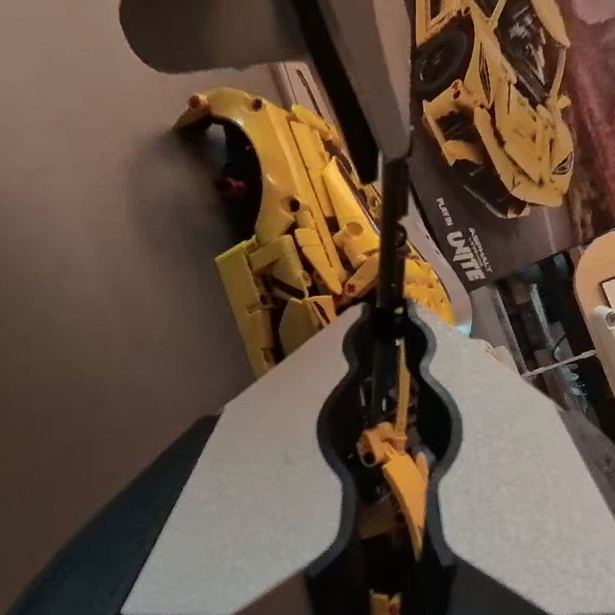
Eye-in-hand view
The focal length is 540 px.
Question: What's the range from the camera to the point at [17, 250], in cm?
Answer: 18.5

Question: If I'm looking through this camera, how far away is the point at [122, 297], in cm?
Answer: 20.8

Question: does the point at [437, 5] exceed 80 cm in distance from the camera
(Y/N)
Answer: N

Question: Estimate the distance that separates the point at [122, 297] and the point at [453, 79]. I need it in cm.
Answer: 44.5

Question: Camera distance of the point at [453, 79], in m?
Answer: 0.536

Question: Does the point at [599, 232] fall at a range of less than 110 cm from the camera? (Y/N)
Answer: Y

